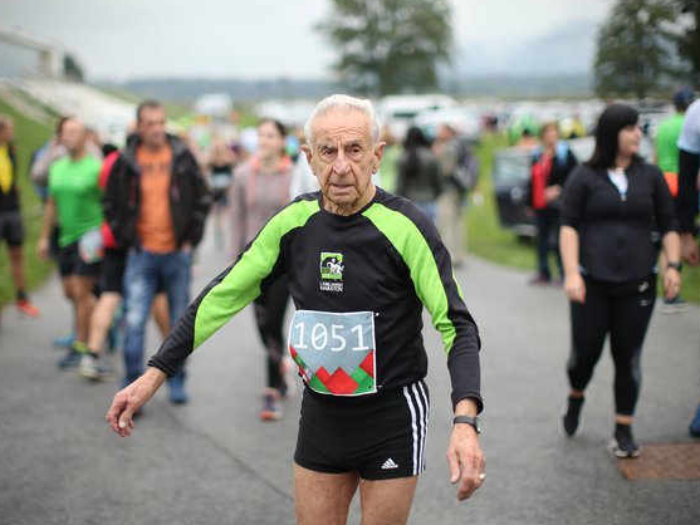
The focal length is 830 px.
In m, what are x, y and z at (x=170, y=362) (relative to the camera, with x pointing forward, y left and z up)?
(2.86, 0.62, -0.34)

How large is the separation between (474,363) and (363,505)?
652mm

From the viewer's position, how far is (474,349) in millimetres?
2622

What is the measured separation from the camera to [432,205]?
11909 millimetres

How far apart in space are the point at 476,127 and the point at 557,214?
40.5 m

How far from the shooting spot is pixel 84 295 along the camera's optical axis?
24.7ft

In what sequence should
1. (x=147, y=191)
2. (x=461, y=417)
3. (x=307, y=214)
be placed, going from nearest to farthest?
(x=461, y=417) < (x=307, y=214) < (x=147, y=191)

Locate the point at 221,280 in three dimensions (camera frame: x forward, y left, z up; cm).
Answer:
(299, 46, -7)

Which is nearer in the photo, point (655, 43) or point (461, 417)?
point (461, 417)

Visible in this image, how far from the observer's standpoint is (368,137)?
2776 millimetres

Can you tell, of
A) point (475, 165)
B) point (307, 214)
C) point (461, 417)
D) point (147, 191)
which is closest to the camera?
point (461, 417)

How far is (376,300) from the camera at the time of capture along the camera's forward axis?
9.14ft

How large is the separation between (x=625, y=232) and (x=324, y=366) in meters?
2.67

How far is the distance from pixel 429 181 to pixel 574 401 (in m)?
6.67

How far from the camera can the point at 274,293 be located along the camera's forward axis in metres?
6.15

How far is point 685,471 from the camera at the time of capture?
4.78 m

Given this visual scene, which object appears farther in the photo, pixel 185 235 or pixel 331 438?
pixel 185 235

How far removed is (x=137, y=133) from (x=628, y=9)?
5.11 m

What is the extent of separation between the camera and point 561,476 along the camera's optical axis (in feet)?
15.9

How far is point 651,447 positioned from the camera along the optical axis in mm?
5206

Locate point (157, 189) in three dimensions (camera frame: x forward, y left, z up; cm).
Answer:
(637, 148, 56)

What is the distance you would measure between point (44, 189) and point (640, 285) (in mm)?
6583
